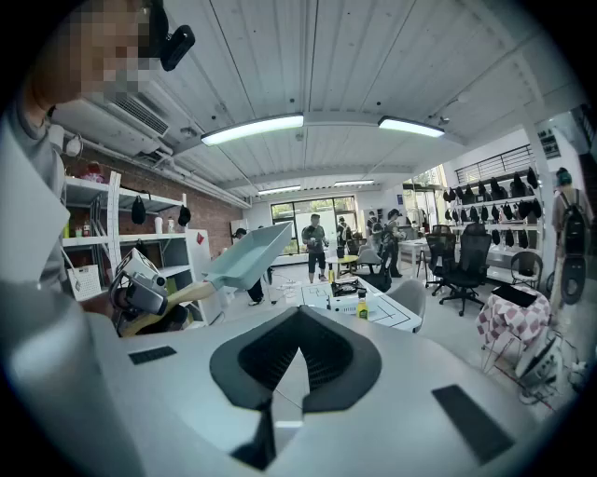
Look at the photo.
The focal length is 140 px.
Is it the case that the spot at pixel 198,159 lies farther from the camera than the stove near 342,289? Return a boolean. True
Which sits further from the lens, the spot at pixel 335,151 or the spot at pixel 356,204? Tell me briefly. The spot at pixel 356,204 is deeper.
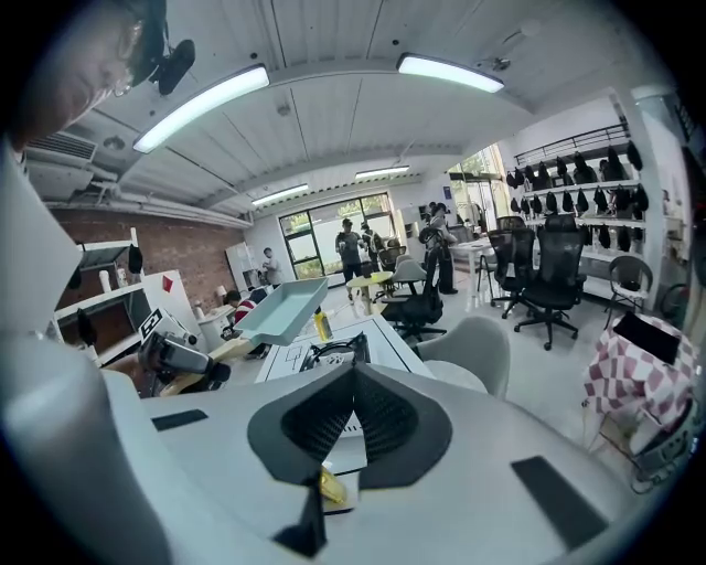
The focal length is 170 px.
Is it the case that the pan near 281,308 lies farther from the camera than the spot at pixel 342,202? Return a boolean. False
Which sits further from the lens, the spot at pixel 359,205 or the spot at pixel 478,328? Tell me briefly. The spot at pixel 359,205 is deeper.
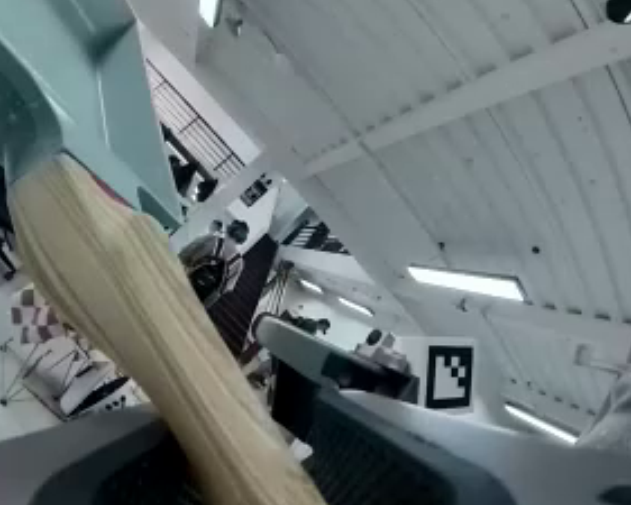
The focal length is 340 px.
Is it the case that the spot at pixel 266,57 lies farther from the camera than the spot at pixel 353,241? Return a boolean. False
Which sits further from the lens, the spot at pixel 531,254 or the spot at pixel 564,373? Tell me briefly. The spot at pixel 564,373 is deeper.
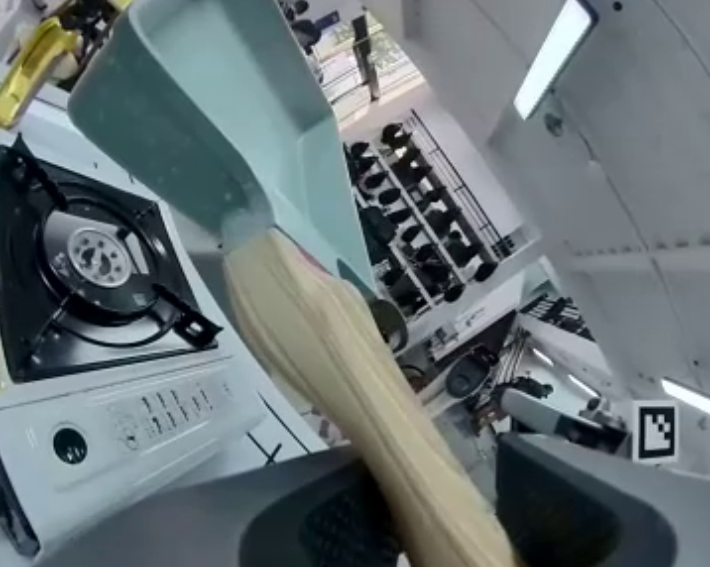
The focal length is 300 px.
Is it the case that the spot at pixel 403,197 lies farther from the camera than the spot at pixel 264,391? Return a boolean. True
Which sits further from the lens, the spot at pixel 562,165 or the spot at pixel 566,92? Tell me briefly. The spot at pixel 562,165 is deeper.
